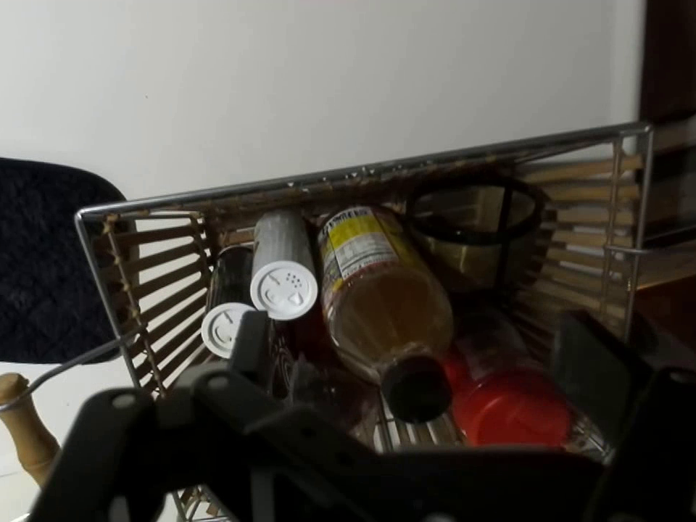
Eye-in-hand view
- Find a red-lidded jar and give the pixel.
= 515,410
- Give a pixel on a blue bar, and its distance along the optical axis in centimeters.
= can't see any blue bar
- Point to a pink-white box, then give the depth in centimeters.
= pink-white box not visible
